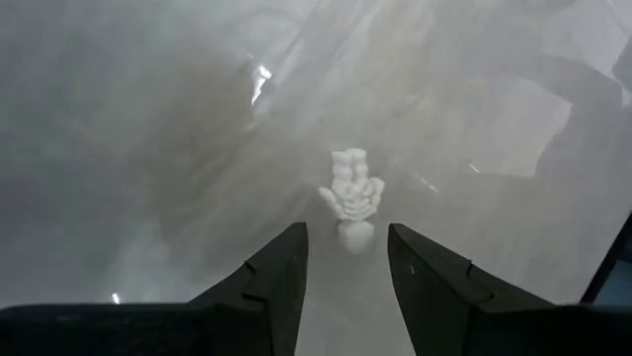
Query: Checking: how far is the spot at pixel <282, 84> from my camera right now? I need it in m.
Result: ~0.097m
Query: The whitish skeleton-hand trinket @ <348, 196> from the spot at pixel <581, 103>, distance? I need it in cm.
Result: ~12.5cm
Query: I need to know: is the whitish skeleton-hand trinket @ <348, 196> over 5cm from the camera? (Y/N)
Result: Y
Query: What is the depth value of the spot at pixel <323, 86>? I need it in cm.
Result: ~10.2cm
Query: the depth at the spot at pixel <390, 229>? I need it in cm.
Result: ~10.3cm
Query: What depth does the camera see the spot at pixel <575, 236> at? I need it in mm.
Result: ~169mm
